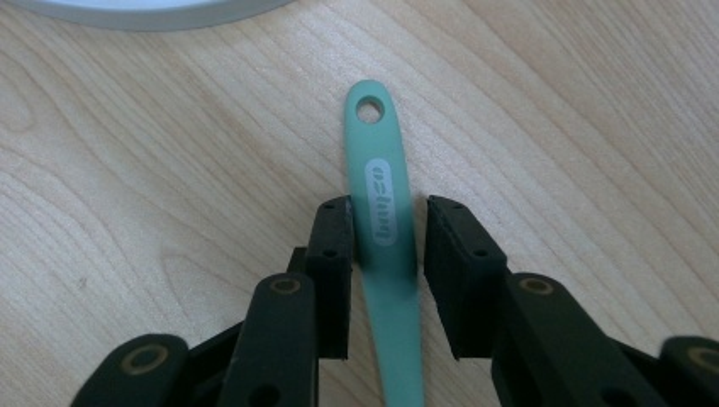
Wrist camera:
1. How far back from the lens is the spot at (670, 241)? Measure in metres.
Approx. 0.114 m
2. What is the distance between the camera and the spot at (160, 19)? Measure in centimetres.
Approx. 10.0 cm
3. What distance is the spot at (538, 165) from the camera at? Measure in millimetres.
Approx. 112 mm
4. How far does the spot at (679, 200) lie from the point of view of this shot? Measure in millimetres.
Approx. 113 mm
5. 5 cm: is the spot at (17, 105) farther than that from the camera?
Yes
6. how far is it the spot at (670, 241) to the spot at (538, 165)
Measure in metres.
Approx. 0.049 m
